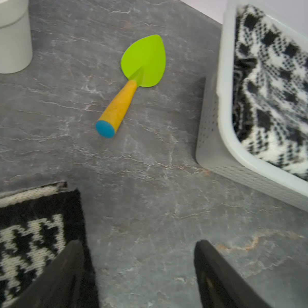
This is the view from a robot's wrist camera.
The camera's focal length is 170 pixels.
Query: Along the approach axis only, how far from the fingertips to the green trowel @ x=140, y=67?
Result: 9.9 in
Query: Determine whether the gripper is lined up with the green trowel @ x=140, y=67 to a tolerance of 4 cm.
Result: Nope
